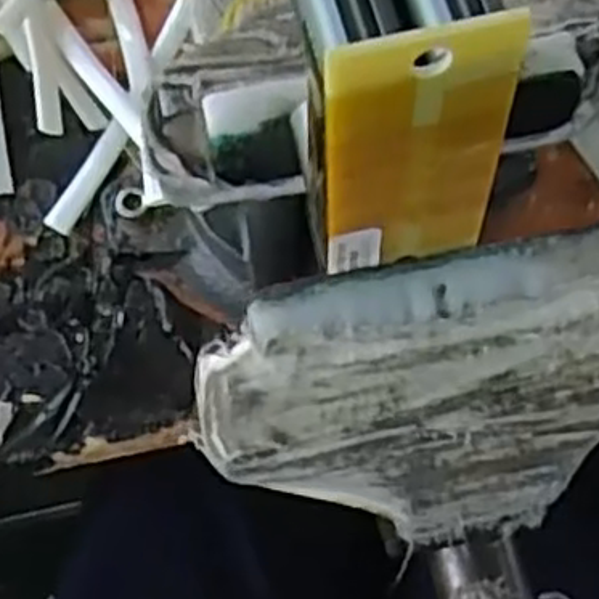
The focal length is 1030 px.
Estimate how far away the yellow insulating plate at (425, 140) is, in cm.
17.5
